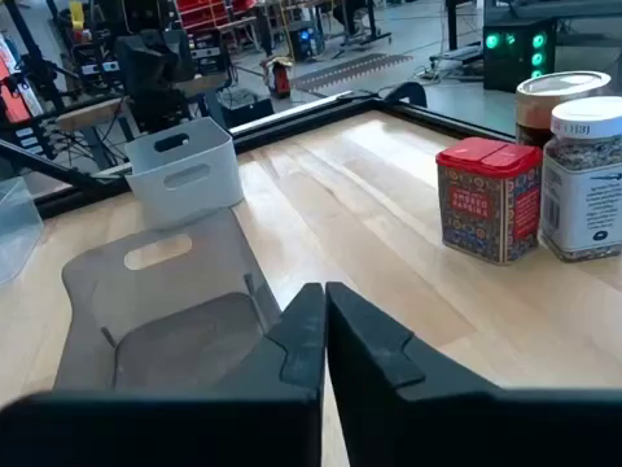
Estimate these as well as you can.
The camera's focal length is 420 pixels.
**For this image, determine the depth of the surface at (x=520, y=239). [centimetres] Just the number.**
32.4

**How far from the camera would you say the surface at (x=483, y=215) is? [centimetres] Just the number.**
32.5

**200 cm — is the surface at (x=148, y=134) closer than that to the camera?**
yep

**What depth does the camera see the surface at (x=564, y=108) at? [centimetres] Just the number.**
28.7

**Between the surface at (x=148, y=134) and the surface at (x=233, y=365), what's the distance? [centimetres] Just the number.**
48.5

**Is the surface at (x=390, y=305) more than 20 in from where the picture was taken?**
nope

